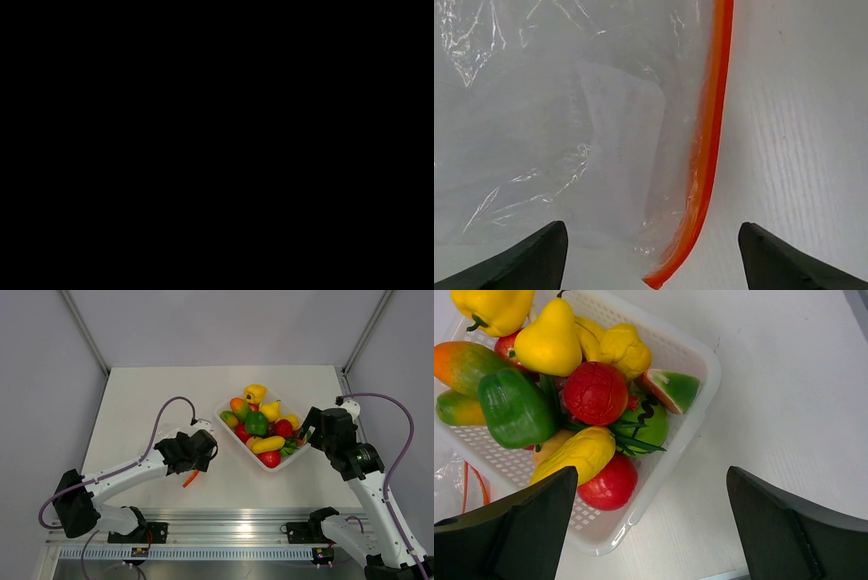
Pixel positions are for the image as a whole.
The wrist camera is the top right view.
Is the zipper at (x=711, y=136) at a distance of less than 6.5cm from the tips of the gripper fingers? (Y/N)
N
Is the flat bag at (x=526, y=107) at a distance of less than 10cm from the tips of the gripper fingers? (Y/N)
N
